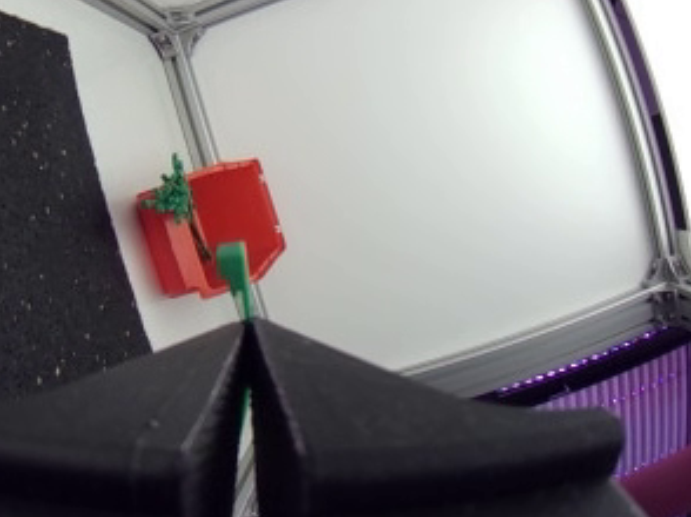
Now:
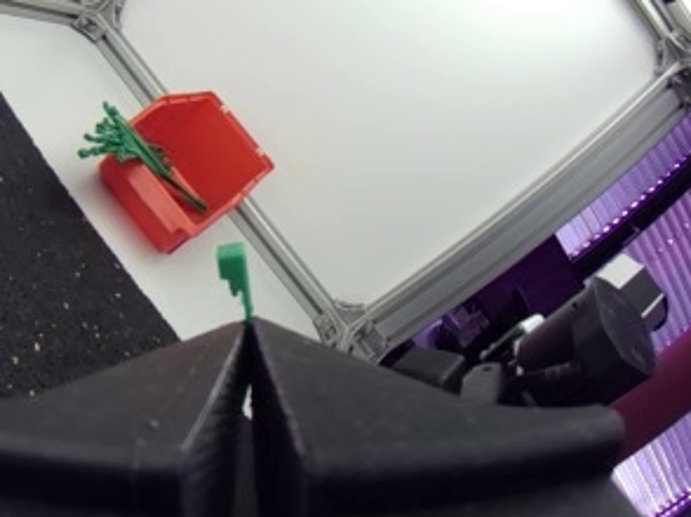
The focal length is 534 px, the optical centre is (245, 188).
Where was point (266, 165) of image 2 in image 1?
[279, 244]
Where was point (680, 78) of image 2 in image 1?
[661, 298]
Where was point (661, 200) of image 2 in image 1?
[600, 371]
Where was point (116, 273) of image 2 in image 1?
[130, 311]
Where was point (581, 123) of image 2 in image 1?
[561, 303]
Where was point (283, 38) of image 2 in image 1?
[335, 130]
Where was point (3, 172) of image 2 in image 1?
[65, 188]
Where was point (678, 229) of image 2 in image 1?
[605, 401]
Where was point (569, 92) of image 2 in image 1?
[562, 274]
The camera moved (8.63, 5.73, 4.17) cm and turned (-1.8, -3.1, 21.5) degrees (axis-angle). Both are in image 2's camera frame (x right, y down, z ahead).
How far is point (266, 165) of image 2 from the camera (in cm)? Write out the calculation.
In image 1: (279, 244)
Lens distortion: small
Without the rotation = (279, 244) rotated by (1.8, 3.1, -21.5) degrees = (323, 206)
Shift in x = 323 − 266 = 57 px
Pixels from centre = 323 − 245 = 78 px
Depth = (focal length × move right − pixels from centre × move ahead) ÷ shift = (534 × 8.63 − 78 × 4.17) ÷ 57 = (4608.42 − 325.26) ÷ 57 = 4283.16 ÷ 57 = 75.1 cm
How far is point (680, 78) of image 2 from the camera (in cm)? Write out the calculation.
In image 1: (661, 298)
Lens distortion: too large to triangulate
Depth ≈ 61.9 cm
